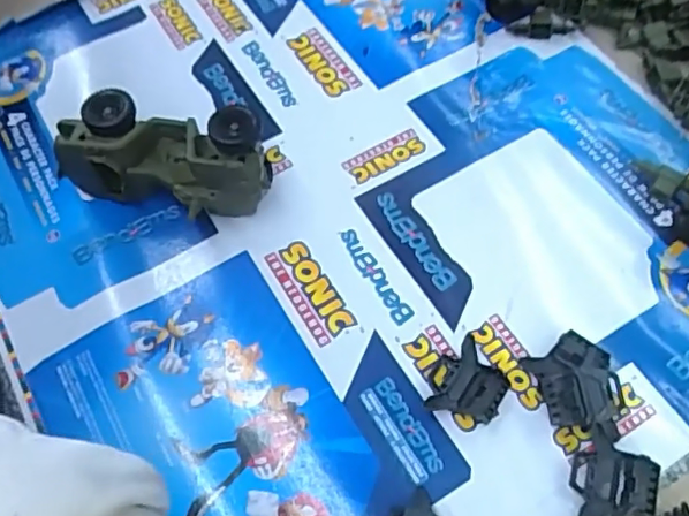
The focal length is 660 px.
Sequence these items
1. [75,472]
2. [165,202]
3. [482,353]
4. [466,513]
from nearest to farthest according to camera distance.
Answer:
[75,472]
[466,513]
[482,353]
[165,202]

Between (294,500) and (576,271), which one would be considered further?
(576,271)

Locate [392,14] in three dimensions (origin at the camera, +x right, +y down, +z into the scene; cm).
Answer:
(5.1, -26.2, 70.9)

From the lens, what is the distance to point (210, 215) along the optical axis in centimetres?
58.5

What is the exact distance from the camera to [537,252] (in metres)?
0.56

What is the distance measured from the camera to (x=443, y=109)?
638 millimetres

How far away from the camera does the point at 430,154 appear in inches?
24.50

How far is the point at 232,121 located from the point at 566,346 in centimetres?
32.4

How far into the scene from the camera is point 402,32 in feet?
2.29

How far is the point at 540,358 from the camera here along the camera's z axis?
1.665 feet

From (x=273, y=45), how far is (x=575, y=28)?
31.1cm

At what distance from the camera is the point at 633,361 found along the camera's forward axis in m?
0.52

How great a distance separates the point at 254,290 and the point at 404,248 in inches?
5.31

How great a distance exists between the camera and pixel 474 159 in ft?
2.05

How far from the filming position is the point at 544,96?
0.64 metres

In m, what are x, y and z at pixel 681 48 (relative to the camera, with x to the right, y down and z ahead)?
(0.327, -0.203, 0.640)

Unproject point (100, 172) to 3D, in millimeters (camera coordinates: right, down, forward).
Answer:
(-207, -73, 559)

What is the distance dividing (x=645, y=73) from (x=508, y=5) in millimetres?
152

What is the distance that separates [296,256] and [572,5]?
0.39 metres

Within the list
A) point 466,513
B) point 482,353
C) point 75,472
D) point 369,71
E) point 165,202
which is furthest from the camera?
point 369,71

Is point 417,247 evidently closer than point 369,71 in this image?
Yes

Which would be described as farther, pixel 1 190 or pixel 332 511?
pixel 1 190

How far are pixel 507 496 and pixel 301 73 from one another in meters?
0.44
